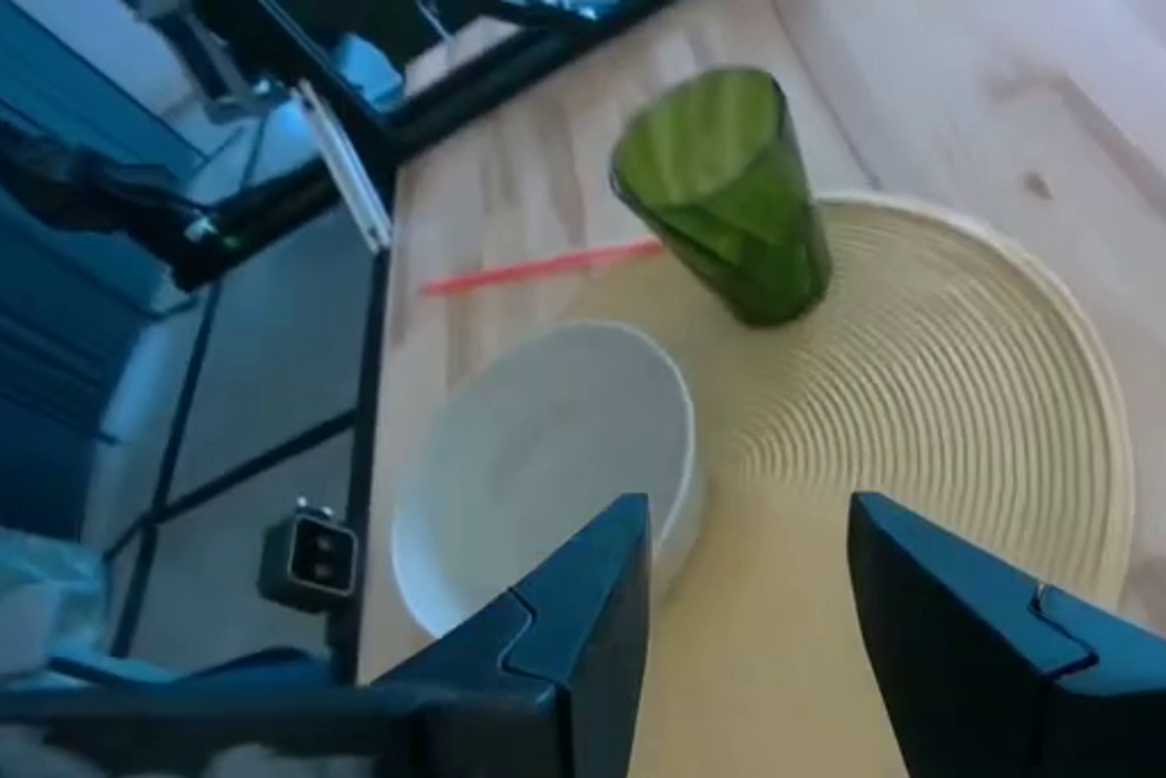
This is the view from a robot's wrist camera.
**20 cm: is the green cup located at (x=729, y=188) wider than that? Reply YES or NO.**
NO

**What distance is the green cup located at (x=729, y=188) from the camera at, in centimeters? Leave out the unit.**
31.7

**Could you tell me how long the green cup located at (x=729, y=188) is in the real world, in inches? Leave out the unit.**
5.0

